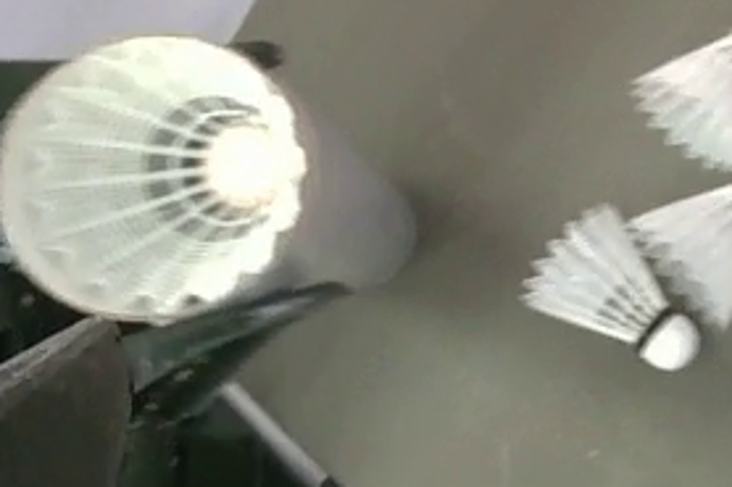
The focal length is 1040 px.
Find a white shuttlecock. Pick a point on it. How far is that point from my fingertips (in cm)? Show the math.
Where the fingertips would meet: at (434, 338), depth ~ 14.9 cm
White shuttlecock: at (593, 282), depth ~ 47.7 cm
Forward = object depth - fingertip depth = 47.7 - 14.9 = 32.8 cm
Right of the fingertips ~ 6.5 cm
Down from the fingertips ~ 1.9 cm
Straight-line distance = sqrt(forward**2 + right**2 + down**2) = sqrt(32.8**2 + 6.5**2 + 1.9**2) = 33.5 cm
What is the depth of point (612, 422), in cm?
49.8
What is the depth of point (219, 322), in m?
0.269
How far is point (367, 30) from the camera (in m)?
0.693
